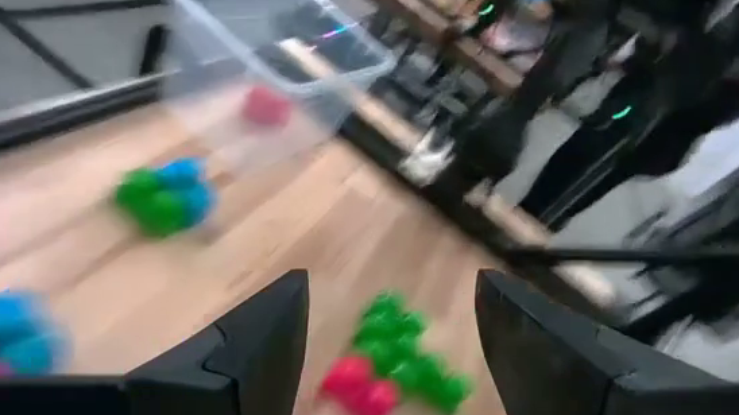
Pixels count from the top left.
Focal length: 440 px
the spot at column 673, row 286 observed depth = 623 millimeters
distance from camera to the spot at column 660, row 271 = 641 millimeters
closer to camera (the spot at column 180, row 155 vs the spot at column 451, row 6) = the spot at column 180, row 155
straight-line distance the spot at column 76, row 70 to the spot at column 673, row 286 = 2024 millimeters
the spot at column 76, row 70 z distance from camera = 1690 millimeters
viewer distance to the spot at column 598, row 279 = 775 millimeters
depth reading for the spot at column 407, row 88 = 2671 millimeters
